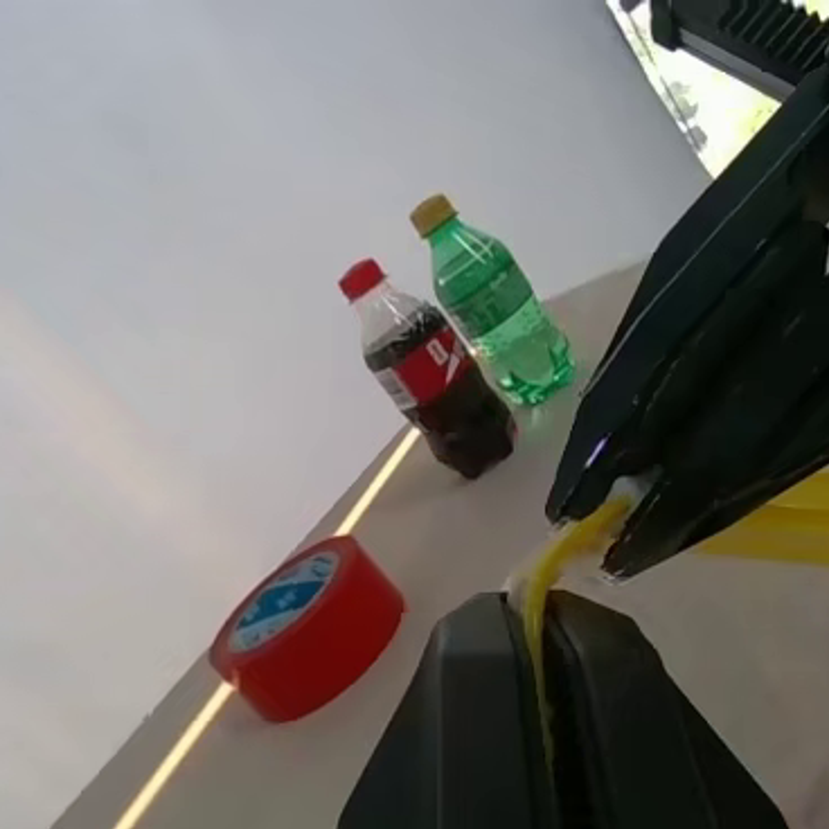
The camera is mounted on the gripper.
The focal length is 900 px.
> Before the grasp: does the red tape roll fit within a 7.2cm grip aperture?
No.
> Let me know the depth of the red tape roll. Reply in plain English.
Close to 51.8cm.
